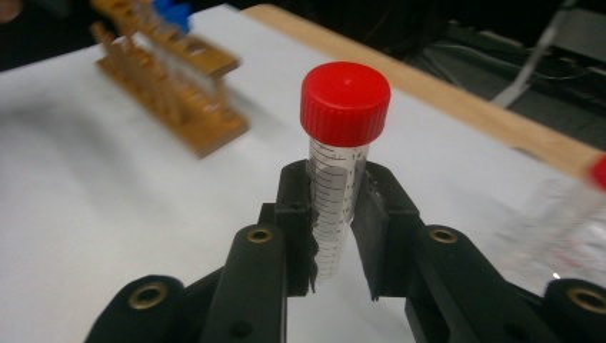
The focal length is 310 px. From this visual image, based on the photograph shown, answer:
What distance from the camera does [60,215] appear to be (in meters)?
0.268

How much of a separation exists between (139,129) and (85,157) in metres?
0.060

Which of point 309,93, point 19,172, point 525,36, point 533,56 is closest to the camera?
point 309,93

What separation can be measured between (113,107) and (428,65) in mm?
1641

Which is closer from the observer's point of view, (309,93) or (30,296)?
(309,93)

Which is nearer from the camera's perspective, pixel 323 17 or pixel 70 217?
pixel 70 217

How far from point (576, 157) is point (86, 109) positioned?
0.574 metres

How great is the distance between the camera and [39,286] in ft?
0.743

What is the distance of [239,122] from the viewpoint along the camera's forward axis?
332mm

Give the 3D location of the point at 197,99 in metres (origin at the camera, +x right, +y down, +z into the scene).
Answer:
(-0.120, -0.083, 0.358)

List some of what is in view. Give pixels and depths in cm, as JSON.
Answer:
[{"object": "red-capped tube", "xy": [342, 165], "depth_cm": 7.5}]

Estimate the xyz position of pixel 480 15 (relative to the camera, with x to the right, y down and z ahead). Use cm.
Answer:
(104.4, -91.4, 180.4)

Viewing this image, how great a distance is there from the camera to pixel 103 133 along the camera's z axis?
337 millimetres

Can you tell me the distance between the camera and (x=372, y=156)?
323 millimetres

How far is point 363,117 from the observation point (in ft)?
0.209

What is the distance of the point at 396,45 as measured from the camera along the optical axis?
5.119 ft

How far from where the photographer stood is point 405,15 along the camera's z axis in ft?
4.754

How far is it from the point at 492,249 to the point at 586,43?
154.1 cm
